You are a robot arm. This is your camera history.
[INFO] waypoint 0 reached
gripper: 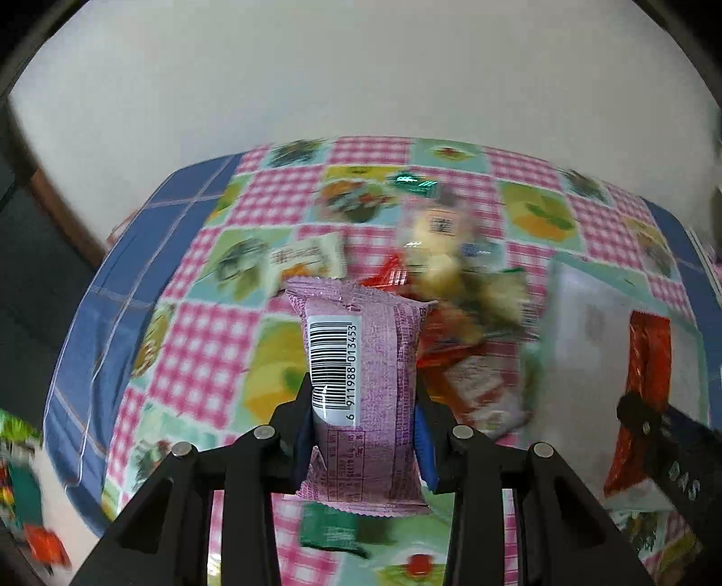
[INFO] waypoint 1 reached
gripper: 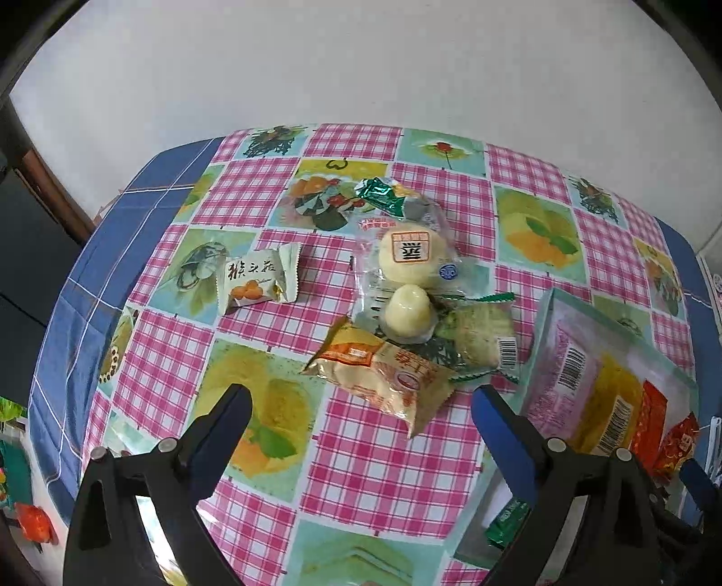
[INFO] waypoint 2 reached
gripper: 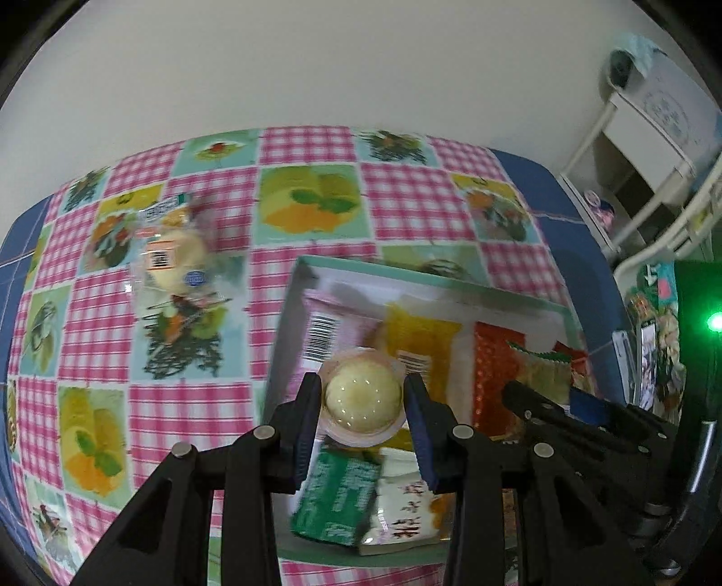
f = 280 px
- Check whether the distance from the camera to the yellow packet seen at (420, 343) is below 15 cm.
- Nope
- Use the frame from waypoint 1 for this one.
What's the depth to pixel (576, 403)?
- Around 15.0 cm
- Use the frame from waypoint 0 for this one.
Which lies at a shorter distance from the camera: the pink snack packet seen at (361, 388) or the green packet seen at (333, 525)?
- The pink snack packet
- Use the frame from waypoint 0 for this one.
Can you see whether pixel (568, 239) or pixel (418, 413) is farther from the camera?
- Pixel (568, 239)
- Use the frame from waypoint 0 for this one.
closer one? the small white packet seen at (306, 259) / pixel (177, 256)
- The small white packet seen at (306, 259)
